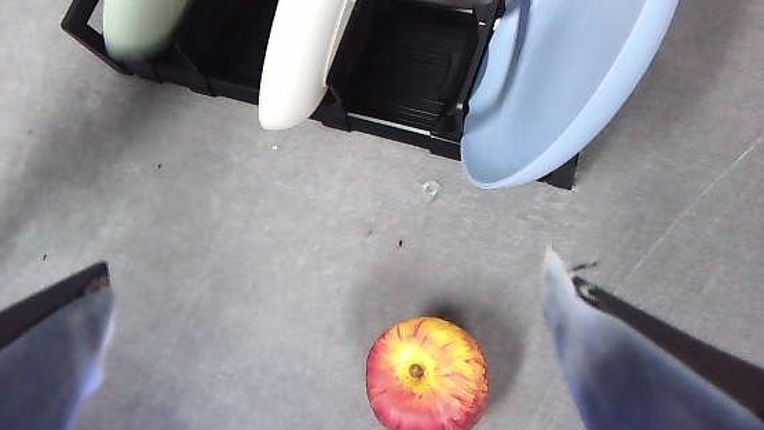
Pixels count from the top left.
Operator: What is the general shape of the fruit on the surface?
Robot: Round
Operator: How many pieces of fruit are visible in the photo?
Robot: One
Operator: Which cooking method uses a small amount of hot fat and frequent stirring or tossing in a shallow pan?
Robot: Sautéing
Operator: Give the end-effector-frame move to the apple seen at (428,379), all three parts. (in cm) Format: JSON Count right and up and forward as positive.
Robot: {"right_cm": 5.3, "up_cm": -16.8, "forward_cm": 16.5}
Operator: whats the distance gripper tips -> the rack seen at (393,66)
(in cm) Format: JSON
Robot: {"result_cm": 36.7}
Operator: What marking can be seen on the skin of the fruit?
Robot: Red streaks over yellow
